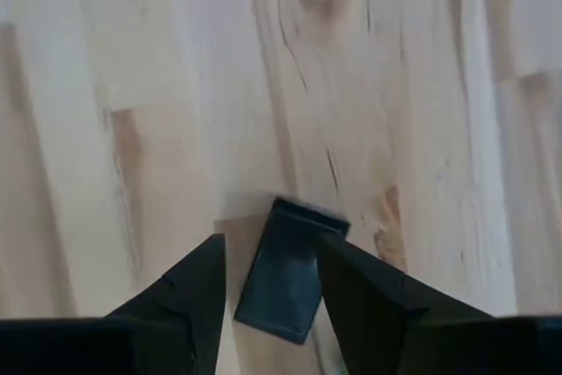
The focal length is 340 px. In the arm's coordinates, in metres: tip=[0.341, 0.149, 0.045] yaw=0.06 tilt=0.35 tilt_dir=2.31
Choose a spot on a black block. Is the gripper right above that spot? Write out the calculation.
Black block: pixel (286, 273)
Where the gripper would land: (291, 221)
Offset right in the picture ≈ -0.002 m
Offset up in the picture ≈ -0.023 m
Picture right, in the arm's axes = (cos(yaw), sin(yaw)) = (cos(0.06), sin(0.06)) = (0.998, 0.060)
Picture up, in the arm's axes = (-sin(yaw), cos(yaw)) = (-0.060, 0.998)
Move = offset right * picture right + offset up * picture up = -0.002 * (0.998, 0.060) + (-0.023) * (-0.060, 0.998) = (-0.001, -0.023) m
New position = tip + move = (0.341, 0.149) + (-0.001, -0.023) = (0.340, 0.126) m
Distance to move = sqrt((-0.001)^2 + (-0.023)^2) = 0.023 m
Lined up (within 0.02 m)? 0.023 >= 0.02, so no
